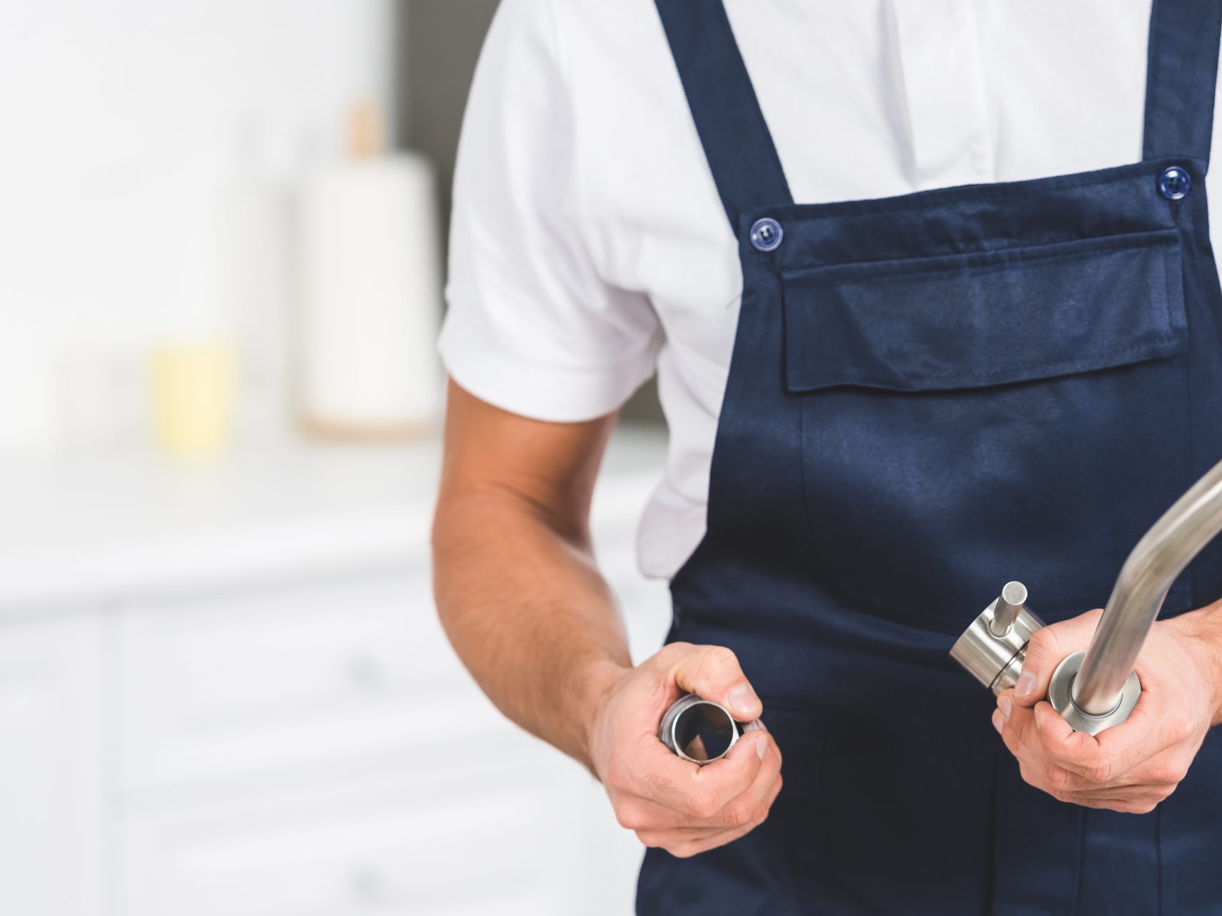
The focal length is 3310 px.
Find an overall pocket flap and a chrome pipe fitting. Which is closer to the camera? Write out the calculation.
Overall pocket flap: at (984, 315), depth ≈ 166.0 cm
Chrome pipe fitting: at (1215, 505), depth ≈ 124.5 cm
Depths: 124.5 < 166.0
Closer to the camera: chrome pipe fitting
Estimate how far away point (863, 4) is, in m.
1.69
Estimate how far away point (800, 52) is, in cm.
169.3
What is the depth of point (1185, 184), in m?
1.64
